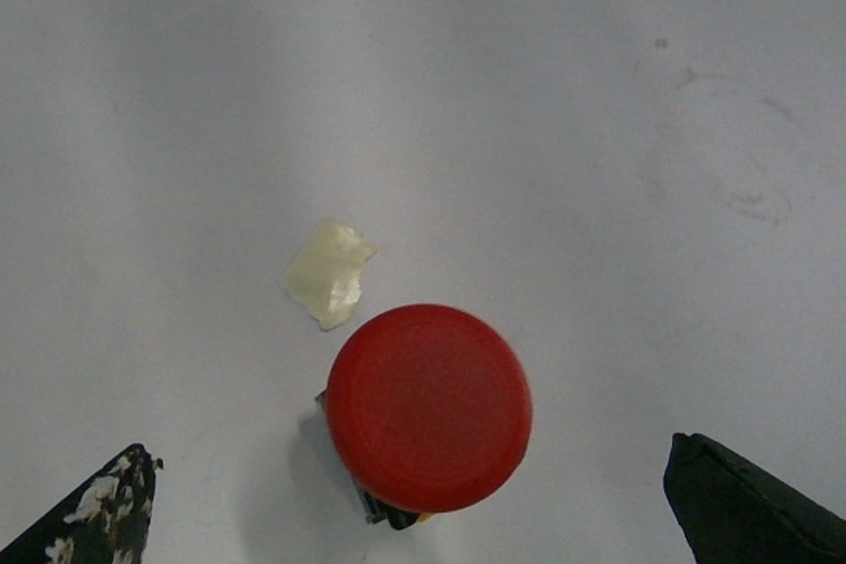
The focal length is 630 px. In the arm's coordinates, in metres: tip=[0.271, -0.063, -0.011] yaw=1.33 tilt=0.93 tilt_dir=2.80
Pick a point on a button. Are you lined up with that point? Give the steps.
Button: pixel (429, 407)
Spot straight below the gripper: (411, 473)
Error right in the image ≈ 0.003 m
Error up in the image ≈ 0.011 m
Image right, in the arm's axes = (cos(yaw), sin(yaw)) = (cos(1.33), sin(1.33)) = (0.238, 0.971)
Image up, in the arm's axes = (-sin(yaw), cos(yaw)) = (-0.971, 0.238)
Move = error right × image right + error up × image up = 0.003 × (0.238, 0.971) + 0.011 × (-0.971, 0.238) = (-0.010, 0.006) m
Goal = tip + move = (0.271, -0.063) + (-0.010, 0.006) = (0.261, -0.057) m
Length of the move = √((-0.010)² + 0.006²) = 0.012 m
Lined up (within 0.02 m)? 0.012 < 0.02, so yes
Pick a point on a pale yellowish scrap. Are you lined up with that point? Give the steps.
Pale yellowish scrap: pixel (329, 274)
Spot straight below the gripper: (411, 473)
Error right in the image ≈ -0.008 m
Error up in the image ≈ 0.071 m
Image right, in the arm's axes = (cos(yaw), sin(yaw)) = (cos(1.33), sin(1.33)) = (0.238, 0.971)
Image up, in the arm's axes = (-sin(yaw), cos(yaw)) = (-0.971, 0.238)
Move = error right × image right + error up × image up = -0.008 × (0.238, 0.971) + 0.071 × (-0.971, 0.238) = (-0.071, 0.009) m
Goal = tip + move = (0.271, -0.063) + (-0.071, 0.009) = (0.200, -0.054) m
Length of the move = √((-0.071)² + 0.009²) = 0.072 m
Lined up (within 0.02 m)? 0.072 ≥ 0.02, so no
